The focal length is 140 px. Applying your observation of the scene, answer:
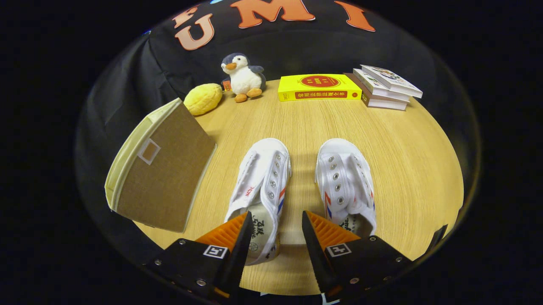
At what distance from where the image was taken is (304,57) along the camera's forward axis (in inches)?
18.00

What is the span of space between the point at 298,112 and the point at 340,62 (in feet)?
1.412

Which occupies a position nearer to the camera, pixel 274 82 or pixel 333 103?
pixel 333 103

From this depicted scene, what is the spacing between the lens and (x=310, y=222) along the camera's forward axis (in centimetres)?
11.4

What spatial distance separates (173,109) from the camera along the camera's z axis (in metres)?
0.199

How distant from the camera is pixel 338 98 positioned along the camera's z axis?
1.159 feet

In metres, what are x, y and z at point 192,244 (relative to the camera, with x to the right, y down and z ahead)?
(-0.057, 0.068, 0.063)

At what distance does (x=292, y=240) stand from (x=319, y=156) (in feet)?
0.503

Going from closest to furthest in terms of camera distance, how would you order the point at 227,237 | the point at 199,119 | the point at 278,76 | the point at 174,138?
the point at 227,237
the point at 174,138
the point at 199,119
the point at 278,76

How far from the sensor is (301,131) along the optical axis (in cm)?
30.1

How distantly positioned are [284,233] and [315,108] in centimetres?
34.1

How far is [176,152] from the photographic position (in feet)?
0.721

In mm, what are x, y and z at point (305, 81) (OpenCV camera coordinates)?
(98, -292, 392)

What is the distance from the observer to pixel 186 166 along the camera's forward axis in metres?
0.245

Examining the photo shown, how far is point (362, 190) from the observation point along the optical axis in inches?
5.15

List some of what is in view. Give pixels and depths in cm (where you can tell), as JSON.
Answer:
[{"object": "storage box", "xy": [163, 169], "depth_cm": 18.8}, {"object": "counter", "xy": [415, 161]}, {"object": "yellow book", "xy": [319, 87], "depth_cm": 34.9}, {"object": "yellow plush", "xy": [203, 98], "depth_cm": 40.6}, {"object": "penguin toy", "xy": [243, 77], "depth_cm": 38.8}]

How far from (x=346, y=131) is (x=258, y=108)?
10.55 inches
